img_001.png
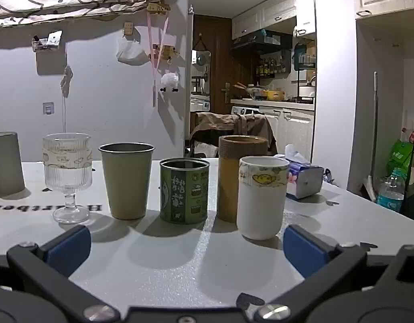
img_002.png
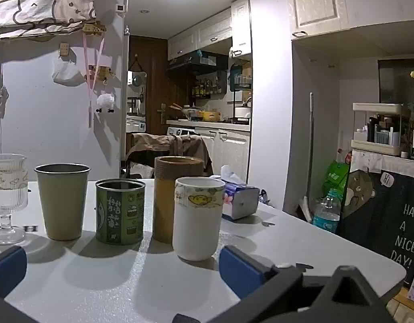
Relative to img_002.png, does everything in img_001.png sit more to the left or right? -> right
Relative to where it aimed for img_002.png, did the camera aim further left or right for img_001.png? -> left
